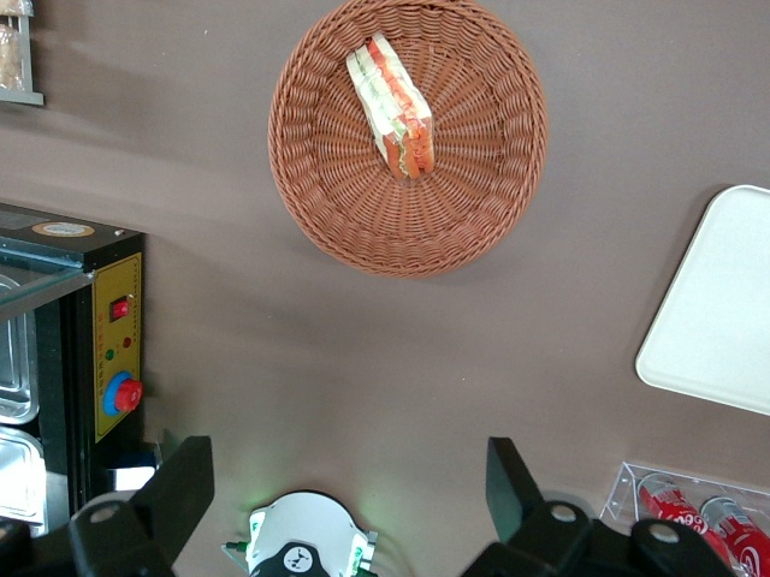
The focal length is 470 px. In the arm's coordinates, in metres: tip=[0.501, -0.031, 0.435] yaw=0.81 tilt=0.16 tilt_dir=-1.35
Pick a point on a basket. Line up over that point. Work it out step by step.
Basket: pixel (424, 227)
Where the gripper would land: (406, 236)
Error right in the picture ≈ 0.021 m
Error up in the picture ≈ 0.011 m
Picture right, in the arm's axes = (cos(yaw), sin(yaw)) = (cos(0.81), sin(0.81)) = (0.689, 0.724)
Picture up, in the arm's axes = (-sin(yaw), cos(yaw)) = (-0.724, 0.689)
Move = error right · picture right + error up · picture up = 0.021 · (0.689, 0.724) + 0.011 · (-0.724, 0.689) = (0.007, 0.023) m
Goal = tip + move = (0.501, -0.031) + (0.007, 0.023) = (0.508, -0.008) m
Length of the move = √(0.007² + 0.023²) = 0.024 m
Already lined up (within 0.02 m)? 0.024 ≥ 0.02, so no
